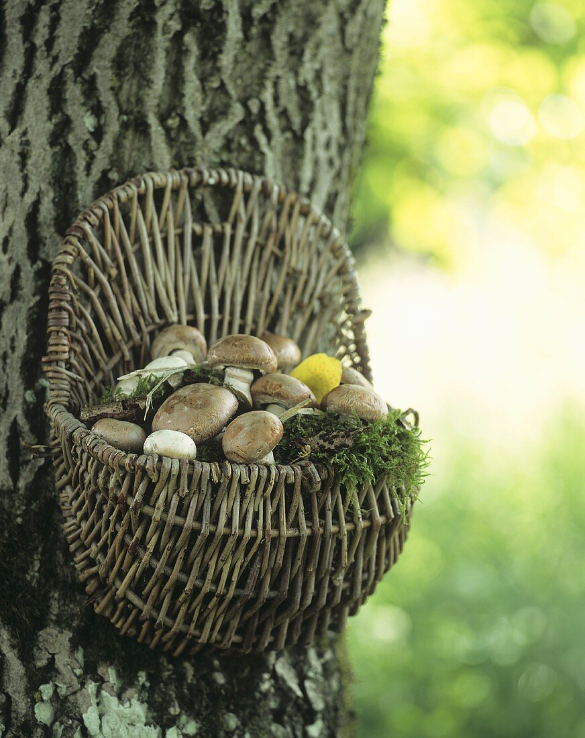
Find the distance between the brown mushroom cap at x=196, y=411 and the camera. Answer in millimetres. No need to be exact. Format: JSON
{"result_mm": 674}

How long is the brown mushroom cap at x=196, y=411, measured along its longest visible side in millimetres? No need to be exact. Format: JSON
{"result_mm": 57}

